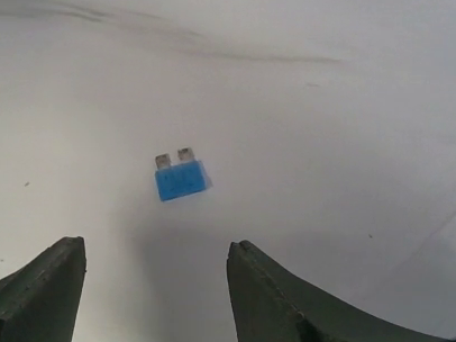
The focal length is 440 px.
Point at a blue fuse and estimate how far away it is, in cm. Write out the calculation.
Position in the image: (181, 180)
Opposite edges: (157, 179), (201, 167)
Apparent size = sqrt((201 - 157)**2 + (179 - 167)**2) = 46 px
Real size ~ 1.9 cm
Depth = focal length * real size / apparent size = 440 * 1.9 / 46 = 18.2 cm
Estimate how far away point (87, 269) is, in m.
0.178
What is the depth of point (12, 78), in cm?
19.6
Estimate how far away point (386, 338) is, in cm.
6.9
